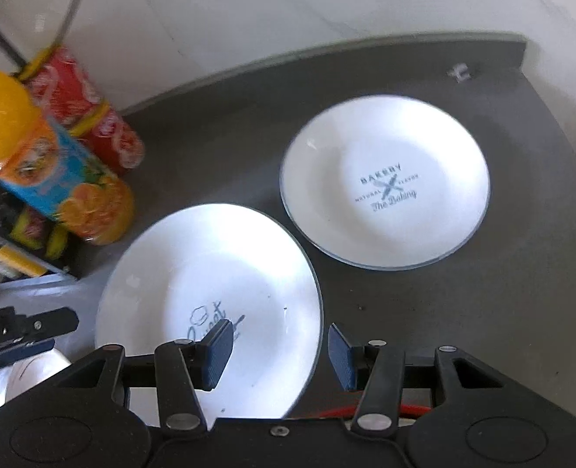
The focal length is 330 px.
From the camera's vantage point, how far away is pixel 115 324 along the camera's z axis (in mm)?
259

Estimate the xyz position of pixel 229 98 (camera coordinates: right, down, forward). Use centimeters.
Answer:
(-7.0, -16.5, 36.4)

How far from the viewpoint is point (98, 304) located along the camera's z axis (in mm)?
307

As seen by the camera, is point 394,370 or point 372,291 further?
point 372,291

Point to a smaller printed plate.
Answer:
(384,180)

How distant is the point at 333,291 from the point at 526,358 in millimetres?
168

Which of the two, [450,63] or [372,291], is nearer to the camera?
[372,291]

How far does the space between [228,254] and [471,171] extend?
221 millimetres

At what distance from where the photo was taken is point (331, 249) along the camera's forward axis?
0.231m

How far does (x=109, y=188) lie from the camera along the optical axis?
0.301m

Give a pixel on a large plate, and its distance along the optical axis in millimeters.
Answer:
(209, 293), 271 millimeters

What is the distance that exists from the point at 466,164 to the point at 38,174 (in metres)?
0.375

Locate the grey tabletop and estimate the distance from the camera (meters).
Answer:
(511,311), 0.201 meters

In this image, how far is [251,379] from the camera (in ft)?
0.749

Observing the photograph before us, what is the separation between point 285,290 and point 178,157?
0.227 meters

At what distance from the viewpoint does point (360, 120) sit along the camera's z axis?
0.292m

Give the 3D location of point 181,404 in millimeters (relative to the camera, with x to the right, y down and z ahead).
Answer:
(-23, 36, 59)

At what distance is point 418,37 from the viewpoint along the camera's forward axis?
29.4cm

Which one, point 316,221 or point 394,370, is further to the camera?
point 316,221

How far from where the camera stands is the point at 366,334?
8.92 inches
